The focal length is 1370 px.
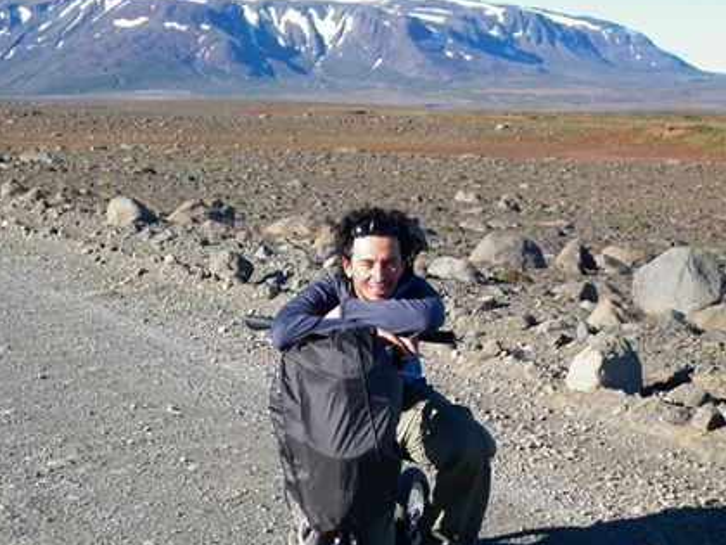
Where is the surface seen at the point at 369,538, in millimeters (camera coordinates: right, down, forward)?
(22, 965, 4953)

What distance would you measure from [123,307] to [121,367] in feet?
7.39

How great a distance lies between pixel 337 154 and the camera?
137 feet

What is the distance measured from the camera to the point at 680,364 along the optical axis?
366 inches

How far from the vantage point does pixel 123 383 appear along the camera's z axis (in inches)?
344

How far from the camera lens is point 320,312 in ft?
16.9

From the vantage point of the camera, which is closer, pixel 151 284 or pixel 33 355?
pixel 33 355

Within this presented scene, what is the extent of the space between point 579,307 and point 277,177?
1945 centimetres

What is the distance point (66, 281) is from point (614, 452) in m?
6.77

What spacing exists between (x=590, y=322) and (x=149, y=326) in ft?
11.8

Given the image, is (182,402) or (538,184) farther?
(538,184)

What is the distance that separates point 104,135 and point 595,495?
46.3 meters

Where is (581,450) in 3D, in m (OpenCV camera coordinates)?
(1.16, 0.94, 7.28)

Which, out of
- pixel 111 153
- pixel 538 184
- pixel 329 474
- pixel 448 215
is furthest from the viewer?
pixel 111 153

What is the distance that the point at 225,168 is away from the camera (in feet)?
112

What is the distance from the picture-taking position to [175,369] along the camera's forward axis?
9.09 m

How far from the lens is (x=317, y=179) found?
104ft

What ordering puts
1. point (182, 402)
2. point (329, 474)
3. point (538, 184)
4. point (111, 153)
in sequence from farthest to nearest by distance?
point (111, 153)
point (538, 184)
point (182, 402)
point (329, 474)

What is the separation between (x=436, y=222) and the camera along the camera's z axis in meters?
22.5

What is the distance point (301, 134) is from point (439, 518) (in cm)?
5391

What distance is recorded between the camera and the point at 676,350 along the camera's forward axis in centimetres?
991

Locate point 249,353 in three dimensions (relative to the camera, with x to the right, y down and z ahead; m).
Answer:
(-0.79, 0.57, 9.59)

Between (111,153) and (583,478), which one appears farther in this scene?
(111,153)
